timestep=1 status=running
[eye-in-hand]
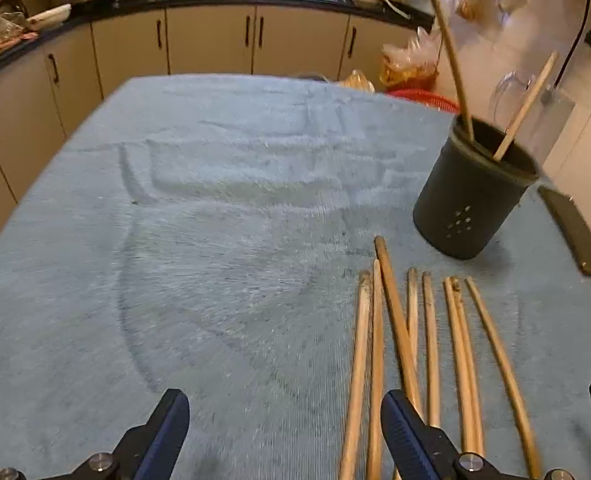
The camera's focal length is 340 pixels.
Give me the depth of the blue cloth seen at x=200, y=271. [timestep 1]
Around 22.0 cm.
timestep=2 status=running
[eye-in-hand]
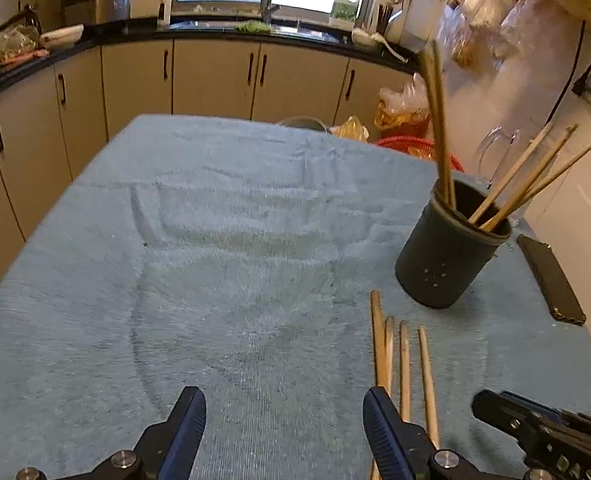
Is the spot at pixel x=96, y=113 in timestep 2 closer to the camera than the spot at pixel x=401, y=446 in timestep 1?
Nope.
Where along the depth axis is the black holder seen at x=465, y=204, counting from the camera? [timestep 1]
Around 23.6 cm.
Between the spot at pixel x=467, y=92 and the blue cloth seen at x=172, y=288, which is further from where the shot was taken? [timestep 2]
The spot at pixel x=467, y=92.
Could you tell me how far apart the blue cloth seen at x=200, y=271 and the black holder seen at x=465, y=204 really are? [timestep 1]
Around 20.0 cm.
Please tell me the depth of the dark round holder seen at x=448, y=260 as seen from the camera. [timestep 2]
Around 26.7 cm.
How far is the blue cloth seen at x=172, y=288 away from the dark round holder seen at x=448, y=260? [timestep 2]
Around 23.0 cm.
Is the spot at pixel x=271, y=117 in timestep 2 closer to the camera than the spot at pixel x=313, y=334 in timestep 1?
Nope.
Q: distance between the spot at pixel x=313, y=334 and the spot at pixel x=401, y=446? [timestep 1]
Around 11.6 cm.
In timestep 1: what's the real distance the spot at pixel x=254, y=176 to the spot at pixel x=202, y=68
Around 130.2 cm.
